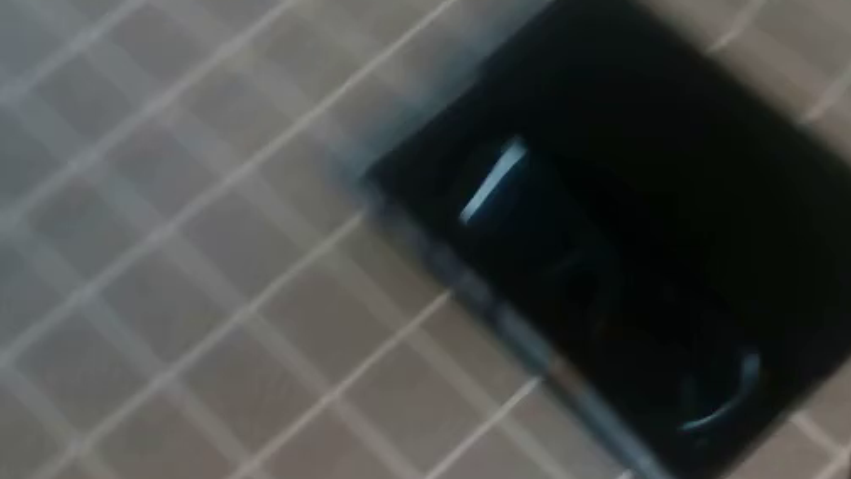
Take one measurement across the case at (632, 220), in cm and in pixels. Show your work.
Actual size ≈ 13.1 cm
Edge pixels: (509, 347), (759, 92)
Apparent size = √((759 - 509)² + (347 - 92)²) = 357 px
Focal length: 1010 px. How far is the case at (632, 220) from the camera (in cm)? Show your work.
Depth = focal length · actual size / apparent size = 1010 · 13.1 / 357 = 37.1 cm
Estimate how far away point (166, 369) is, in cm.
37.6
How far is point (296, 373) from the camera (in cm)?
37.6
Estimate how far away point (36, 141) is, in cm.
40.5
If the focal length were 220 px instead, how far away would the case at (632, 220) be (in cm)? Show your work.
Depth = focal length · actual size / apparent size = 220 · 13.1 / 357 = 8.1 cm
